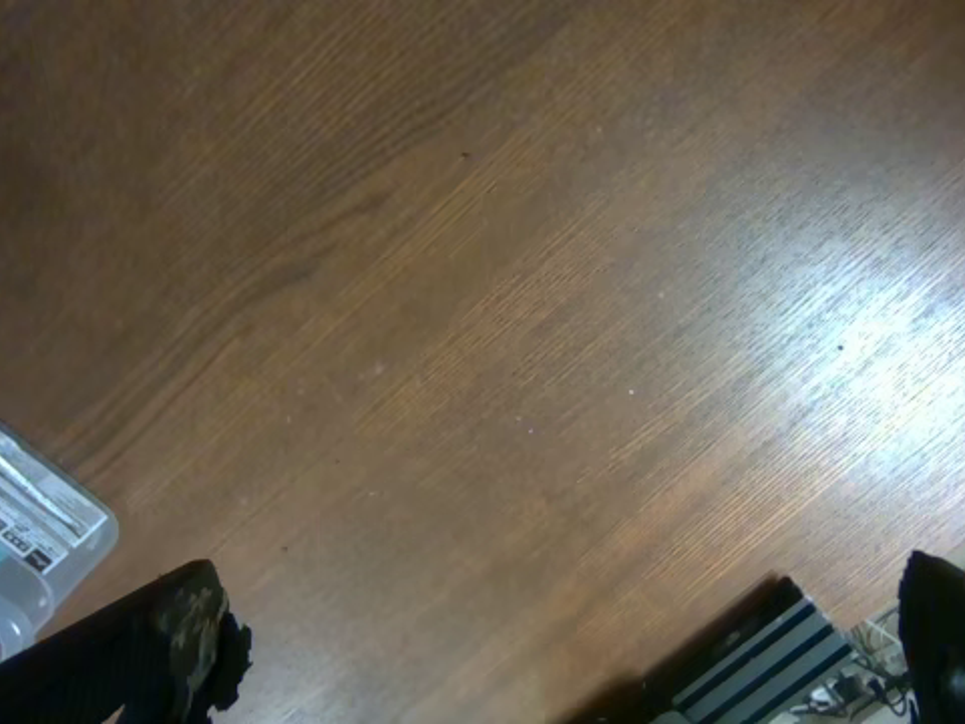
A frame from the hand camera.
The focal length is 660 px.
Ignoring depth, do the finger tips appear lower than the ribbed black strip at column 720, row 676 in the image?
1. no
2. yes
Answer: 1
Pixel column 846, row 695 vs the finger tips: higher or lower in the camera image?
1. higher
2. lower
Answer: 2
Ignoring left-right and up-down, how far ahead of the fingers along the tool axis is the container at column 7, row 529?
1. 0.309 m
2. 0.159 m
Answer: 2
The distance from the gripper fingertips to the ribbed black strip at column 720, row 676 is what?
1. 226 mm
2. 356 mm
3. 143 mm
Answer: 2
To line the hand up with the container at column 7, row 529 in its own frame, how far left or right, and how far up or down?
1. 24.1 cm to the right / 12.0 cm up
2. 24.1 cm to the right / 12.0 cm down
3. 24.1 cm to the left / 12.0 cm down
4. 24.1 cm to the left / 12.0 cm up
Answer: 3
